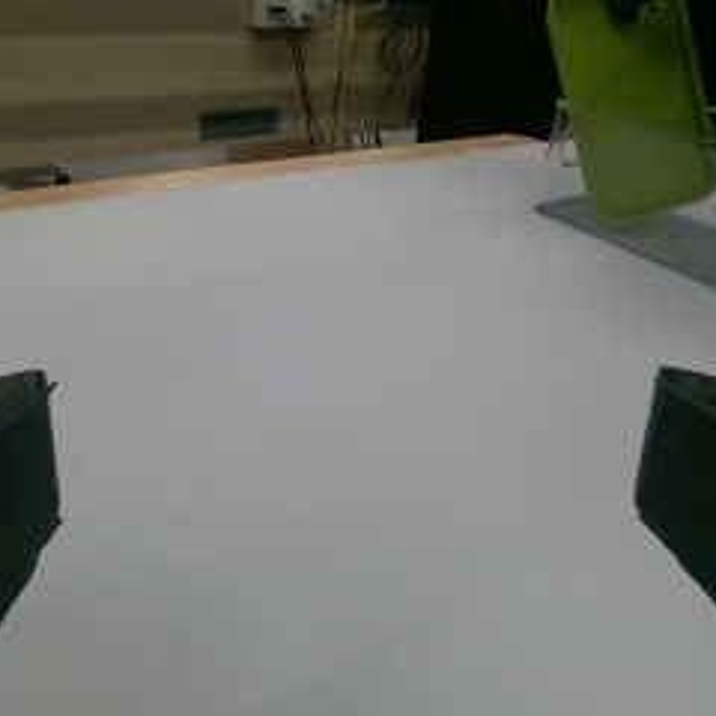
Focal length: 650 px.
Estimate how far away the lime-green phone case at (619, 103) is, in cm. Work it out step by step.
True span ≈ 8.1 cm
Endpoints: (570, 114), (698, 86)
Span in pixels = √((698 - 570)² + (114 - 86)²) = 131 px
Distance from the camera = focal length · true span / span in pixels = 650 · 8.1 / 131 = 40.2 cm
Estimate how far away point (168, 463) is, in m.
0.220
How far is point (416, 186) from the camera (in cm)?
48.7
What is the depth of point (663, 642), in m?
0.171
